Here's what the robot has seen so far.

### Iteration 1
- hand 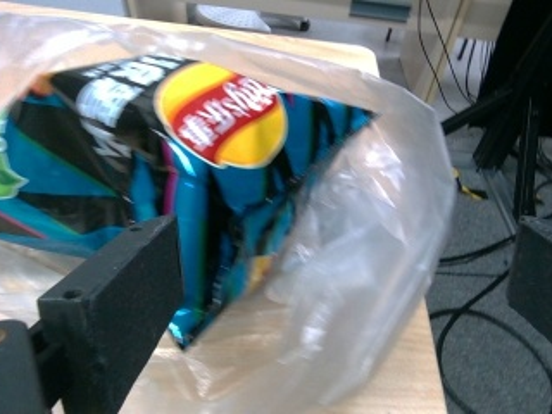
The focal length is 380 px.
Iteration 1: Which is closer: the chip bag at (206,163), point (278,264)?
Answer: The chip bag at (206,163) sits closer.

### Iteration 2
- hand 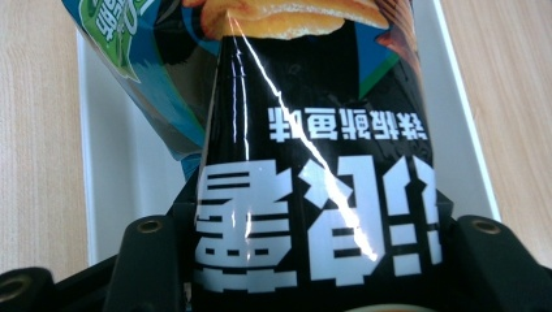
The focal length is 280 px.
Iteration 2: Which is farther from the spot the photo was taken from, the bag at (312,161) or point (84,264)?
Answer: Point (84,264) is further away.

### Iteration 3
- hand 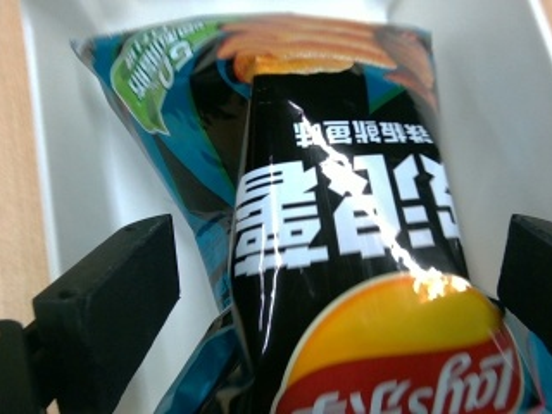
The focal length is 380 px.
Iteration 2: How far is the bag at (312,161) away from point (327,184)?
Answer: That's roughly 6 millimetres.
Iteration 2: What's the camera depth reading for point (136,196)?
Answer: Depth: 176 millimetres.

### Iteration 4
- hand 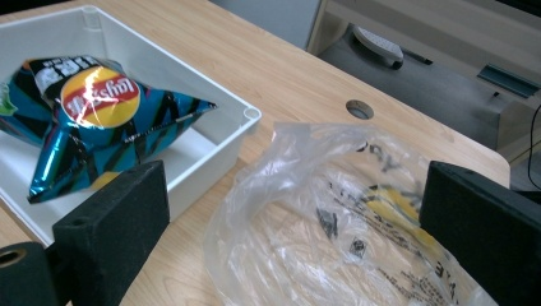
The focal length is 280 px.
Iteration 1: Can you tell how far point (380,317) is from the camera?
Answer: I'd say 209 millimetres.
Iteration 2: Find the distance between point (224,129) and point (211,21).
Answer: Roughly 24 millimetres in a straight line.
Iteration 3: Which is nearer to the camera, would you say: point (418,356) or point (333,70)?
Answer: Point (418,356) is closer.
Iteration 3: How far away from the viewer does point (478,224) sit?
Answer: 188 millimetres.
